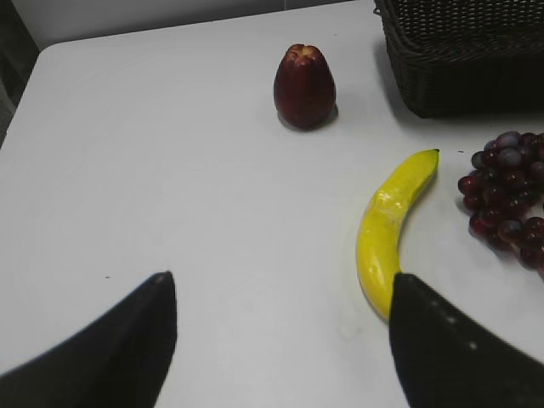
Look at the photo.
Quick one: depth of the apple at column 305, row 85, in mm?
433
How far is the banana at column 391, row 224 to the spot at column 410, row 113, in mm?
173
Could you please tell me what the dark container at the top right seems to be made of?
It seems to be made of a dark woven material, possibly wicker or plastic.
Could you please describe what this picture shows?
A white tabletop holds a dark red apple-like fruit, a yellow banana, a bunch of dark red grapes and part of a dark basket, with two dark gripper fingers reaching in from the bottom.
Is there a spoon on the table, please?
No, there is no spoon to be seen on the table.
